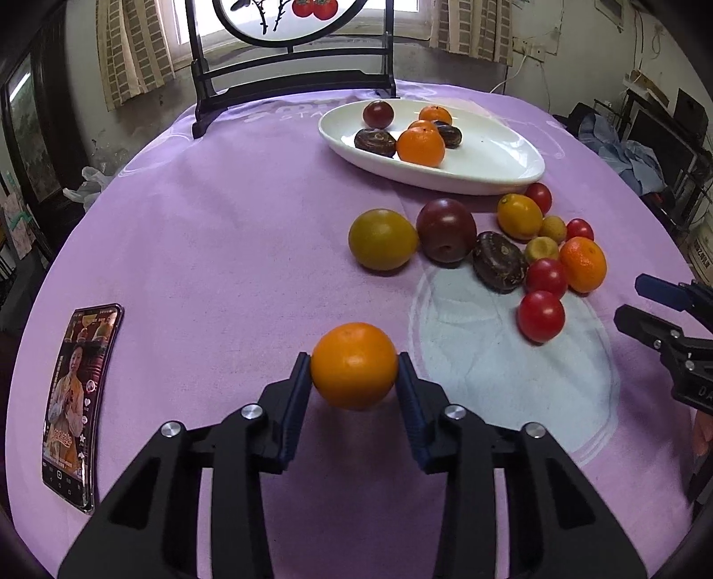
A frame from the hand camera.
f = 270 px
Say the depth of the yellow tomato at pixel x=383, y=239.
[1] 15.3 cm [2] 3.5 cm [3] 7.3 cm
1
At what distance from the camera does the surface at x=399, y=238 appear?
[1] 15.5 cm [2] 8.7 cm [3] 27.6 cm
1
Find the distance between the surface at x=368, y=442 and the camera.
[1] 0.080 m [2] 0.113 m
2
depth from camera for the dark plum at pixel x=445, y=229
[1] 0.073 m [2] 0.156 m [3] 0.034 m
2
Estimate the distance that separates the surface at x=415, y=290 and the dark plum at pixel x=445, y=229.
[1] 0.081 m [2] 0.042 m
2
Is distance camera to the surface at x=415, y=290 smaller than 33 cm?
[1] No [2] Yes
2
